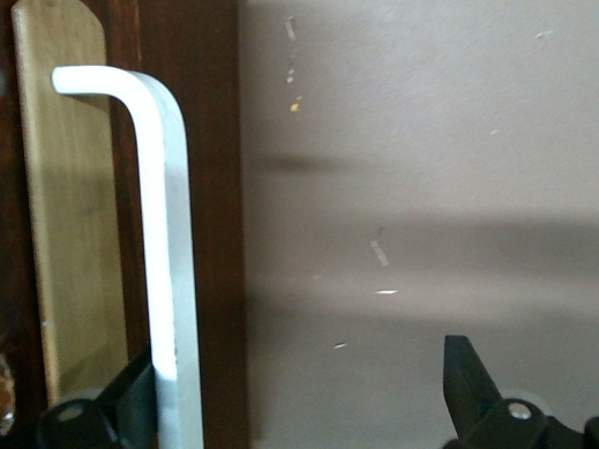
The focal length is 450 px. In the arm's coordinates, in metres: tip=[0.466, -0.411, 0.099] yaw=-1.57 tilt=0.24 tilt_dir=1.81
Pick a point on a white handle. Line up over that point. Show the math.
White handle: pixel (149, 102)
Going straight down, the gripper lands at: (366, 254)
Error right in the image ≈ -0.033 m
Error up in the image ≈ 0.089 m
Image right, in the arm's axes = (cos(yaw), sin(yaw)) = (cos(-1.57), sin(-1.57)) = (0.001, -1.000)
Image up, in the arm's axes = (-sin(yaw), cos(yaw)) = (1.000, 0.001)
Move = error right × image right + error up × image up = -0.033 × (0.001, -1.000) + 0.089 × (1.000, 0.001) = (0.089, 0.033) m
Goal = tip + move = (0.466, -0.411) + (0.089, 0.033) = (0.555, -0.378) m
Length of the move = √(0.089² + 0.033²) = 0.095 m
Already lined up (within 0.02 m)? 0.095 ≥ 0.02, so no
